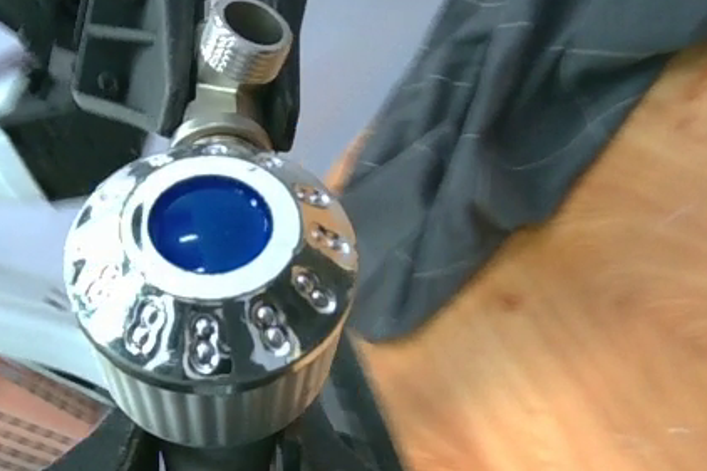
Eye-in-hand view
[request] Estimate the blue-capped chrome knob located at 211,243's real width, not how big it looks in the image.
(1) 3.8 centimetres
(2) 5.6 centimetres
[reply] (1)
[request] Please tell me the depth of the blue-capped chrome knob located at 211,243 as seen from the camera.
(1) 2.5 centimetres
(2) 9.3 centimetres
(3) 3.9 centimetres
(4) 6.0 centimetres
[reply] (2)
